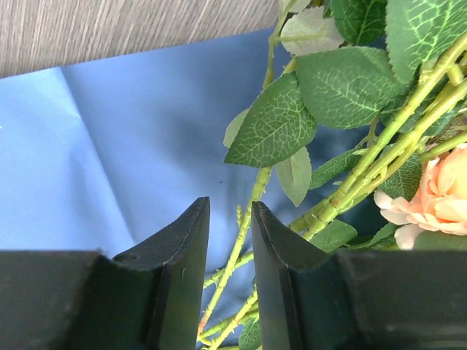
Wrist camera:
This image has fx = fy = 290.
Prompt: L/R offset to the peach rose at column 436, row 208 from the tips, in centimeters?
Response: 8.1cm to the right.

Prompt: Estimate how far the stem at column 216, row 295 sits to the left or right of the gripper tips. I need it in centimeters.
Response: 1.1cm to the left.

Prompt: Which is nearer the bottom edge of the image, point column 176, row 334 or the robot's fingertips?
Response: Point column 176, row 334.

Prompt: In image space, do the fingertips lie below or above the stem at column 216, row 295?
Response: Above.

